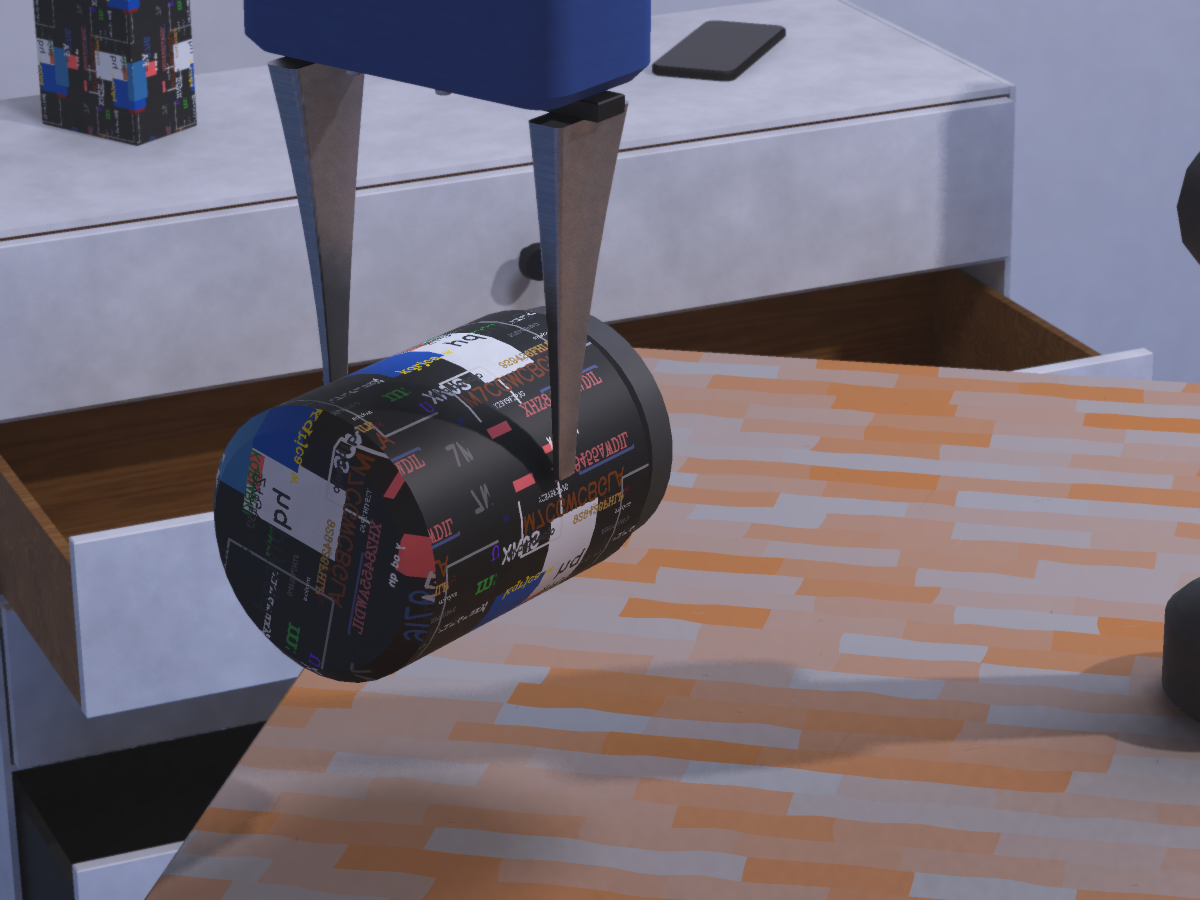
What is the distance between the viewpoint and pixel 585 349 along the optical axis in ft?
3.695

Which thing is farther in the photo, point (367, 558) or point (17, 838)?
point (17, 838)

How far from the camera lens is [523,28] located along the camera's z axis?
3.319ft

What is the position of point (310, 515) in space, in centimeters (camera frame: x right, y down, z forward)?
(-8.6, 1.9, 106.7)

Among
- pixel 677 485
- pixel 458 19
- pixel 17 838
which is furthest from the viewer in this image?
pixel 17 838

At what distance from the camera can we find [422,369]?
42.98 inches

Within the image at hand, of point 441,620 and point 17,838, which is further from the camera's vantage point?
point 17,838

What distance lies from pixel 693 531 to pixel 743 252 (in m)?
1.246

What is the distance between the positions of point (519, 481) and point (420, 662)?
0.749ft

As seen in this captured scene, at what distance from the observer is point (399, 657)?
1067 mm

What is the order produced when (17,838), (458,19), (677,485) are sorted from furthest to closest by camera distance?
(17,838), (677,485), (458,19)

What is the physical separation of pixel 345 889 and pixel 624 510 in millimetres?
150

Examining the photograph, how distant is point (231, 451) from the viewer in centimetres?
108.2

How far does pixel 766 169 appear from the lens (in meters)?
2.618

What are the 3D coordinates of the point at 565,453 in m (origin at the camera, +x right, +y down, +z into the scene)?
(-0.010, 0.001, 1.086)

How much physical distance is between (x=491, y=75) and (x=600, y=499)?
0.155m

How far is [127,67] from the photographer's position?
256.4 centimetres

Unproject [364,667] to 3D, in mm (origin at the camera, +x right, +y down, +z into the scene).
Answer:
(-70, 65, 1073)

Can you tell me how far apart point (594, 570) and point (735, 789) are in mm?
188

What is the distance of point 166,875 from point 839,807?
8.73 inches

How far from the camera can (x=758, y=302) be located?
9.091 feet

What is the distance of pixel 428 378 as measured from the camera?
42.77 inches
